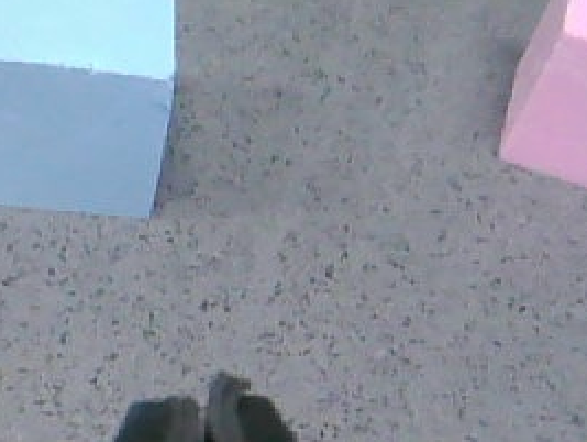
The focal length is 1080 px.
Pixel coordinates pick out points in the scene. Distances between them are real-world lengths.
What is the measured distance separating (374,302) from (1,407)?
12.1 cm

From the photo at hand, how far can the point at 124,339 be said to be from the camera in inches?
12.19

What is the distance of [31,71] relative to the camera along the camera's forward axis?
0.970 feet

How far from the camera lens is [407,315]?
34.1 cm

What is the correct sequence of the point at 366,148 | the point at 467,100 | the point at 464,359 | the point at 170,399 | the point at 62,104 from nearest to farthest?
the point at 170,399, the point at 62,104, the point at 464,359, the point at 366,148, the point at 467,100

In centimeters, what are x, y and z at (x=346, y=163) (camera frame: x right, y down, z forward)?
(1.9, -2.0, 38.4)

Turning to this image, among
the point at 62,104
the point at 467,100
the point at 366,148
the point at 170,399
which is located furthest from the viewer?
the point at 467,100

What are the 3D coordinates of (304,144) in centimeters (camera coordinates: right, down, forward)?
(0.4, -2.8, 38.7)

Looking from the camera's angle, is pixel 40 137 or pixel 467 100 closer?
pixel 40 137

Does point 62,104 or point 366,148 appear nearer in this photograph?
point 62,104

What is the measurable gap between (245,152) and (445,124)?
83mm

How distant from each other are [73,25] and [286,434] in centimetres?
22.2

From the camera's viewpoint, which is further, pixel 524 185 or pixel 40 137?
pixel 524 185

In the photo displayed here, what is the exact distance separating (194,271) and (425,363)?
0.075 meters

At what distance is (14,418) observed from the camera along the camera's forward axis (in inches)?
11.15

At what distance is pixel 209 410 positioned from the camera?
4.64 inches

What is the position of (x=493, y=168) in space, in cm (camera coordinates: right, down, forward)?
(7.2, -1.9, 40.0)

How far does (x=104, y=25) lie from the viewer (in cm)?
31.2

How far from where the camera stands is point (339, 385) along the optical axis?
0.316m

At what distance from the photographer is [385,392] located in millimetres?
318

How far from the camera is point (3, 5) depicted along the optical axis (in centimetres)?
30.8

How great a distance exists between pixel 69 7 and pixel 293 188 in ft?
0.330

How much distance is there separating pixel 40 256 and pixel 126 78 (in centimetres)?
6.4
